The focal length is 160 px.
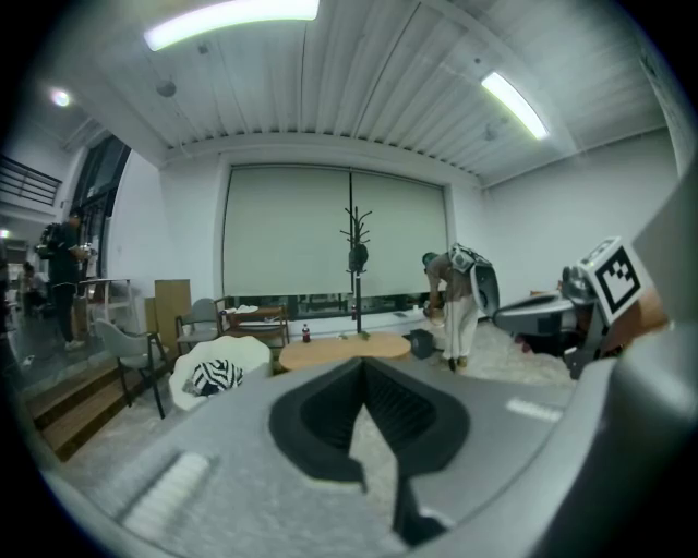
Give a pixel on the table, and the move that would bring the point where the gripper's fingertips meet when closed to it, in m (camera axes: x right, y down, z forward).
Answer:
[344,351], offset (-0.090, 0.483, 1.002)

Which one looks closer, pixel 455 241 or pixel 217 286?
pixel 217 286

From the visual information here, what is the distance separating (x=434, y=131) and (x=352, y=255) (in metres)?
1.950

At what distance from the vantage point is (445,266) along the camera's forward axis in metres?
1.458

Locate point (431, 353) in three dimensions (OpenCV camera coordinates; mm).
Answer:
(857, 876, 1670)

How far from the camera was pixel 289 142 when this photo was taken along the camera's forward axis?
159.1 cm

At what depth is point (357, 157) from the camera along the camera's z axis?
1.879m

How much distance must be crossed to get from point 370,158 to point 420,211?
3.588 ft

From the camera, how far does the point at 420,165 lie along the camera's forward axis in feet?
6.841

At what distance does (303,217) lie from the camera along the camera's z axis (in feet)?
6.411

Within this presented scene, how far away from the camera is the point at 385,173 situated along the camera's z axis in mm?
2197

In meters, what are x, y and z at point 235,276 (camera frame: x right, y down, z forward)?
(-1.480, -0.003, 1.762)

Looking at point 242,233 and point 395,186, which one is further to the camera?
point 395,186

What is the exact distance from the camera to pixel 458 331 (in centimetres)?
142.3

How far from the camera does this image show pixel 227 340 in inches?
47.37

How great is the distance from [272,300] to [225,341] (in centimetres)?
93.4

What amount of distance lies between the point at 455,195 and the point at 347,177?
179.3cm

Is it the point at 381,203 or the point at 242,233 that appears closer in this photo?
the point at 242,233
